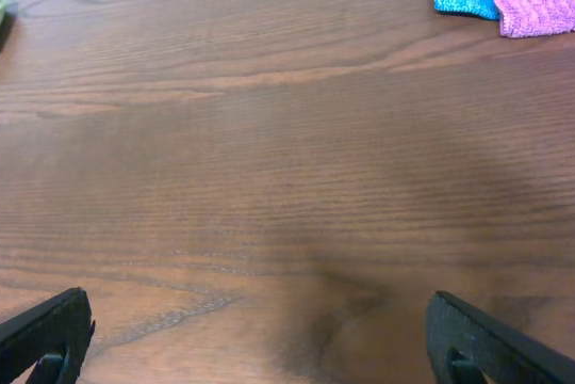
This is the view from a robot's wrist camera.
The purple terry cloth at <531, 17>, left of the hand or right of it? right
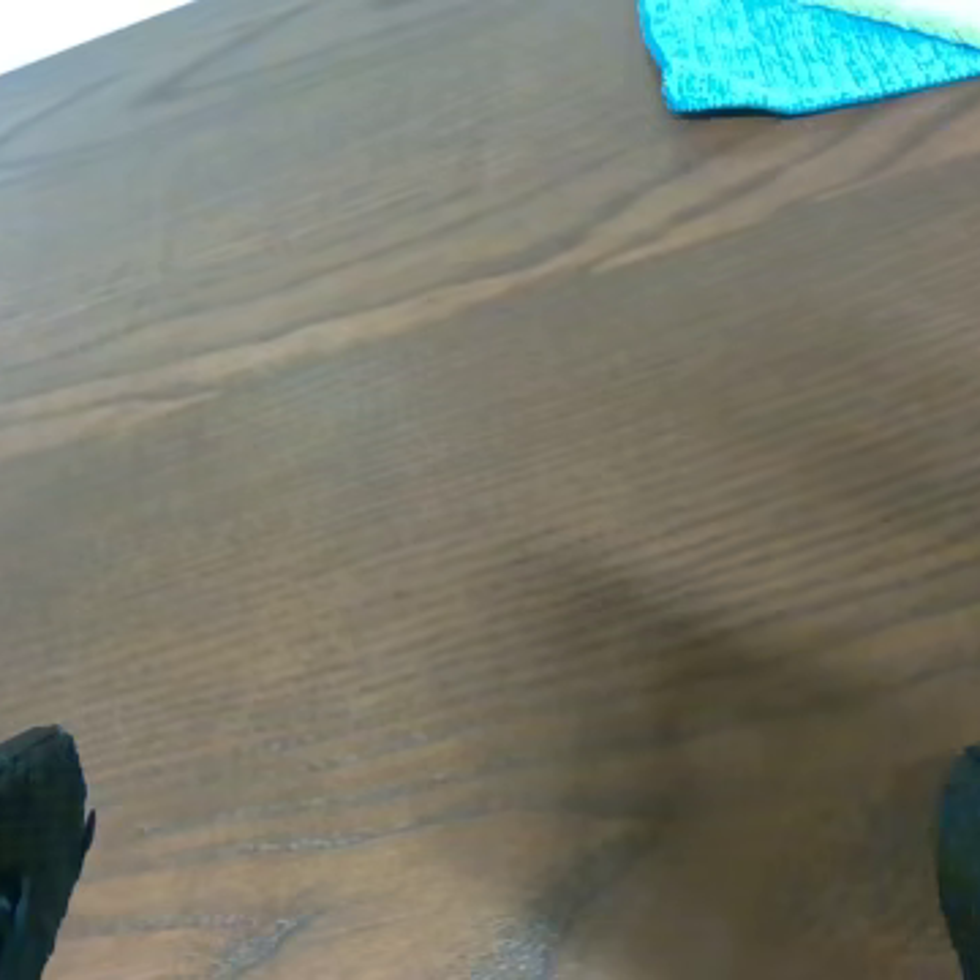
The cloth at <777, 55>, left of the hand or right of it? right
